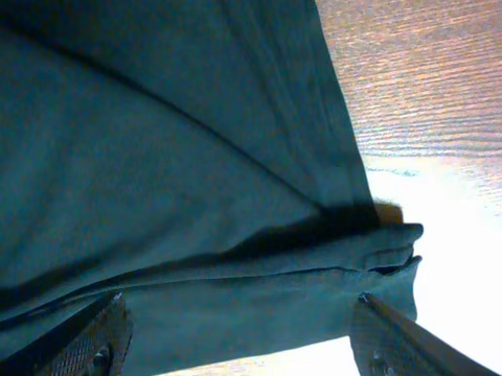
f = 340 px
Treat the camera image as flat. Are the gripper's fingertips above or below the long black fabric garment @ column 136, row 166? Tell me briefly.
In the camera image, the gripper's fingertips are below the long black fabric garment @ column 136, row 166.
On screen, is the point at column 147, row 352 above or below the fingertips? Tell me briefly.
In the picture, the point at column 147, row 352 is below the fingertips.
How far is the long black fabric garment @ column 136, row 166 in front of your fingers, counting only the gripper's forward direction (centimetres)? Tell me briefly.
The long black fabric garment: 15.0 cm.
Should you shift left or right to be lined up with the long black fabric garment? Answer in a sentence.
Pretty sure it's left.
